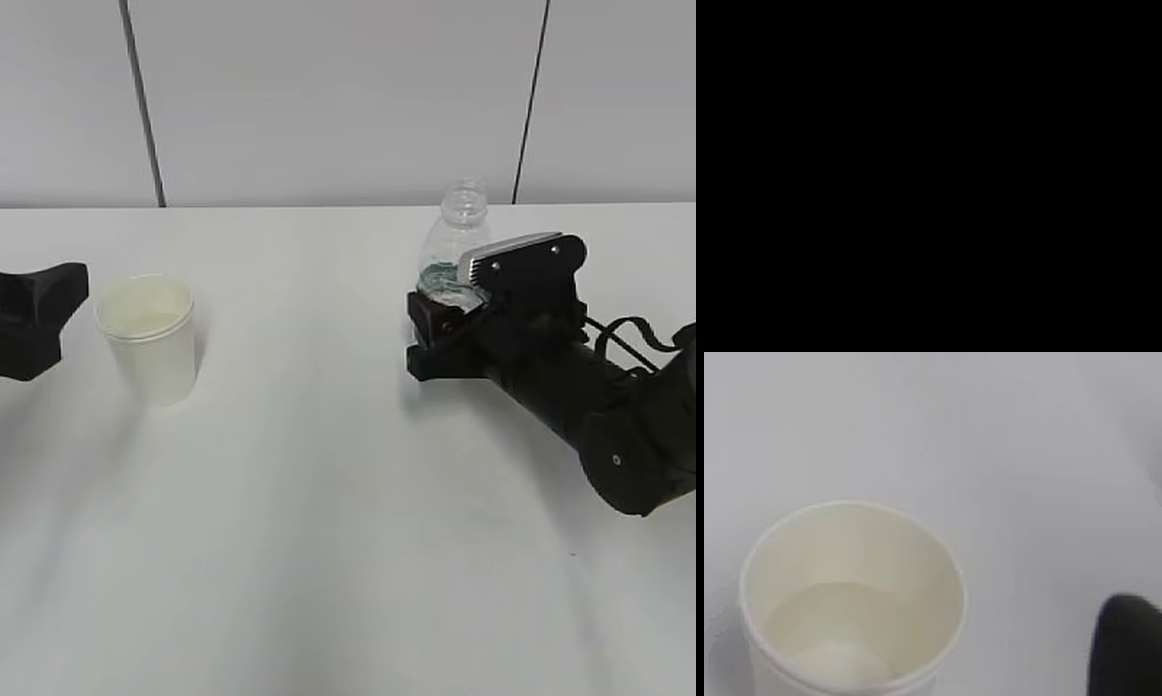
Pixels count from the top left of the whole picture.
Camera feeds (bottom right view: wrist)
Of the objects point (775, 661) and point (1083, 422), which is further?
point (1083, 422)

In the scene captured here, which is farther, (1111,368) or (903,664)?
(1111,368)

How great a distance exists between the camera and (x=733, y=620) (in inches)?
12.82

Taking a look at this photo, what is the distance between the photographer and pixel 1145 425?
0.458 m

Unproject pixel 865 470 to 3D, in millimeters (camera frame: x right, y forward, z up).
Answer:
(-34, 401, 27)

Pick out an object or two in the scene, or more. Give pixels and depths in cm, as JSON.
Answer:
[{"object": "paper cup", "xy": [850, 643], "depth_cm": 32.5}]

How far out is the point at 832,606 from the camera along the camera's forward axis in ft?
1.016

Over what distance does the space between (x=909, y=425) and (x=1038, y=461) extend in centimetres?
7.0

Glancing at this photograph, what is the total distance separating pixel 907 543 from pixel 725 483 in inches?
5.61

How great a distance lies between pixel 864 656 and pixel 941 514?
92 mm

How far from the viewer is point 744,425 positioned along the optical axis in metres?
0.413

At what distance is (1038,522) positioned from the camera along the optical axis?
0.391 metres

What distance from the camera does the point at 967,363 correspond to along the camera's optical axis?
1.576 feet

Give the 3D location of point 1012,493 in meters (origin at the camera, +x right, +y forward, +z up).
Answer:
(0.039, 0.403, 0.016)

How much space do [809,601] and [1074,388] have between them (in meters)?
0.244

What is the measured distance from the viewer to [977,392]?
0.461 m

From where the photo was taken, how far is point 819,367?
45.9 cm

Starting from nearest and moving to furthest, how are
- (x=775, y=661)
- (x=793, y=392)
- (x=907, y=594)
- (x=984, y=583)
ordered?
(x=775, y=661) → (x=907, y=594) → (x=984, y=583) → (x=793, y=392)
